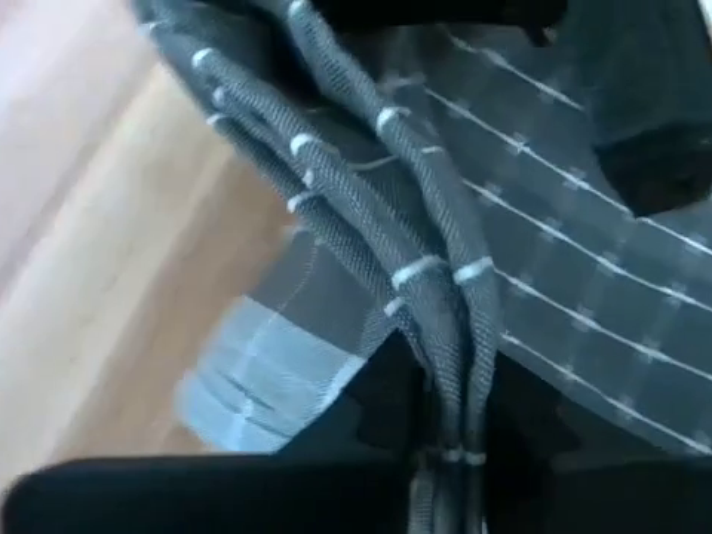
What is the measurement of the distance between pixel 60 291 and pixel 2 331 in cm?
2.7

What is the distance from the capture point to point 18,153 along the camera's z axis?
0.721 ft

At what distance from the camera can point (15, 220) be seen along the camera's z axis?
0.216 m

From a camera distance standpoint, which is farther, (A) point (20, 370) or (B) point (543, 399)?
(A) point (20, 370)

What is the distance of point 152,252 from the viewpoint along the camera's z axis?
0.726ft

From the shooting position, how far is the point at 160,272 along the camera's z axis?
0.724 ft

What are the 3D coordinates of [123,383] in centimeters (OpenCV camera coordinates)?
(-9.9, 5.0, 21.3)

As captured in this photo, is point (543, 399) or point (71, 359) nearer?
point (543, 399)

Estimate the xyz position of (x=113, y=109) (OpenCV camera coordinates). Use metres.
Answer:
(-0.111, -0.072, 0.228)

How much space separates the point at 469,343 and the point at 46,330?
19.7 cm

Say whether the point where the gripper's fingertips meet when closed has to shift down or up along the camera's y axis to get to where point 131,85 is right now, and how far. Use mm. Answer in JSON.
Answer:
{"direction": "up", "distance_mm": 103}

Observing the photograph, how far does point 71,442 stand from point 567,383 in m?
0.221

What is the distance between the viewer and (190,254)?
0.223 meters

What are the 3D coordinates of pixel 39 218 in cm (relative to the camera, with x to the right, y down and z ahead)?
(-13.7, -2.1, 21.7)

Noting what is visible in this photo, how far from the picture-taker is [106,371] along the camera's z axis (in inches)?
8.36

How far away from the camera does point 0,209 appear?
21.6 cm

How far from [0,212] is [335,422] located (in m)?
0.217

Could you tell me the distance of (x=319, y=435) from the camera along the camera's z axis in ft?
0.203

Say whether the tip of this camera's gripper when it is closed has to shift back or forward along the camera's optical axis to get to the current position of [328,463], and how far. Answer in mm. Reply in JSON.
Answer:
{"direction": "back", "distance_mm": 73}

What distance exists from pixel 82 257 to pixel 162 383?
6.5 centimetres

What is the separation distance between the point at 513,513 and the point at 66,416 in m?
0.202

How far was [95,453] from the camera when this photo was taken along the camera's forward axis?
0.208 metres

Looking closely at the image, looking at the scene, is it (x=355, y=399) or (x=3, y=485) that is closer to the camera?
(x=355, y=399)

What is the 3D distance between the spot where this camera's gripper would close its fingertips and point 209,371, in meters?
0.138

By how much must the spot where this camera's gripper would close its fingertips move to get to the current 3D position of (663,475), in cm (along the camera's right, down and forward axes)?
(0.7, -0.2, -7.1)
